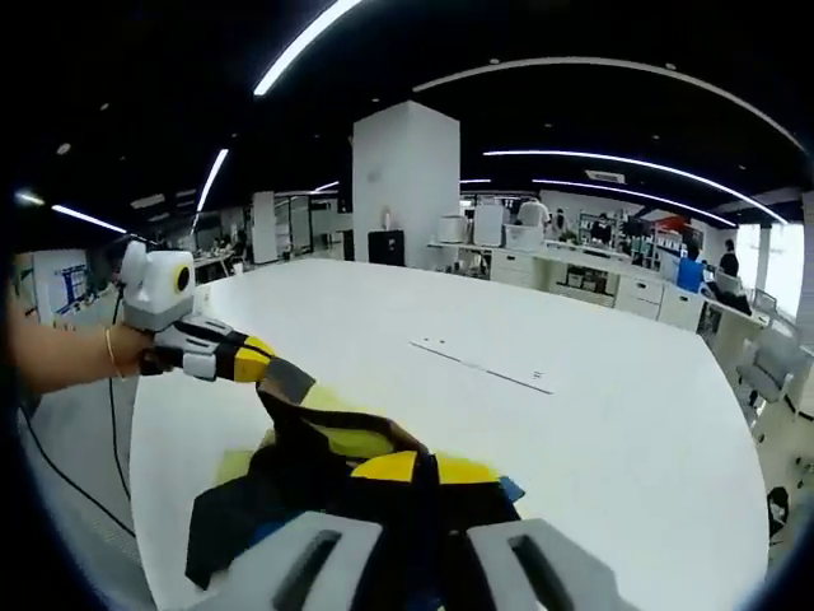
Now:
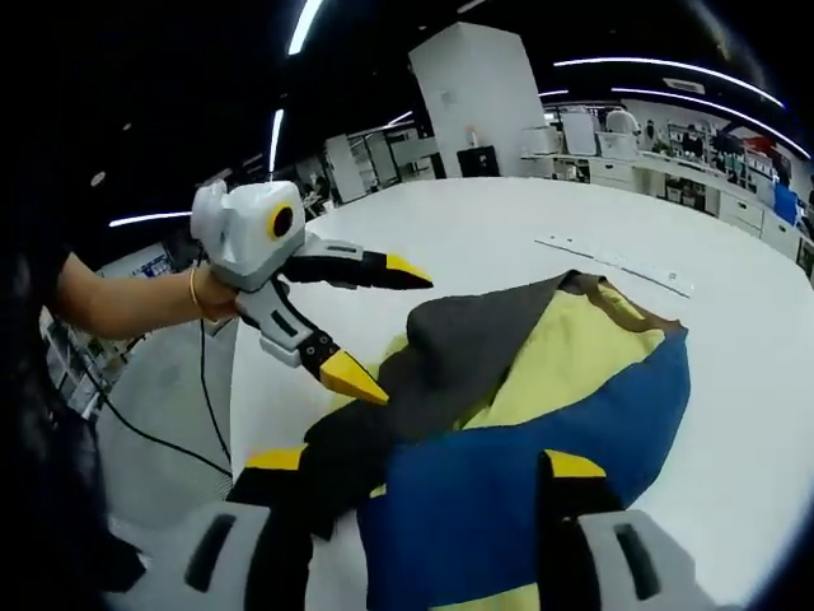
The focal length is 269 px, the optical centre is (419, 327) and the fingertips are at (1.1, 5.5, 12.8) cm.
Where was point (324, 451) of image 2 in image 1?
[210, 517]
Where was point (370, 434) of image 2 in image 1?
[244, 508]
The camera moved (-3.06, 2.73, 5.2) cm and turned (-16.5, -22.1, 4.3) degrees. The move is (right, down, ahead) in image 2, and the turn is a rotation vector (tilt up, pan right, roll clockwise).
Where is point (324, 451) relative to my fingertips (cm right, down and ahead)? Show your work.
Match in image 1: (210, 517)
Lens distortion: too large to triangulate
Depth ≈ 20.2 cm
Right of the camera ≈ -8.1 cm
Down from the camera ≈ 10.6 cm
From the fingertips = (right, down, depth) − fingertips = (-8.1, 10.6, 20.2) − (1.1, 5.5, 12.8) = (-9.2, 5.1, 7.4) cm
Is that point where the fingertips would close? no
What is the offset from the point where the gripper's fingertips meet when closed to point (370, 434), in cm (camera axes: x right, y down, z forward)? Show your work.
Match in image 1: (244, 508)
Lens distortion: too large to triangulate
Depth ≈ 20.5 cm
Right of the camera ≈ -4.0 cm
Down from the camera ≈ 8.8 cm
From the fingertips = (right, down, depth) − fingertips = (-4.0, 8.8, 20.5) − (1.1, 5.5, 12.8) = (-5.1, 3.3, 7.7) cm
Is that point where the fingertips would close? no
